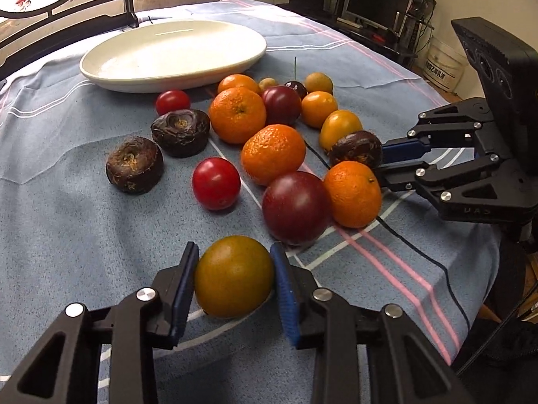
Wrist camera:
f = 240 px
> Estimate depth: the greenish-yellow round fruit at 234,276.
About 9.4 centimetres.
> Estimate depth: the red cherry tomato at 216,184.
About 13.8 centimetres.
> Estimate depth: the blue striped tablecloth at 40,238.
About 12.6 centimetres.
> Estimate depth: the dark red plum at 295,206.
About 12.0 centimetres.
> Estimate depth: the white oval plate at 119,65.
About 28.3 centimetres.
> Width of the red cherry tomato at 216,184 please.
About 2.9 centimetres.
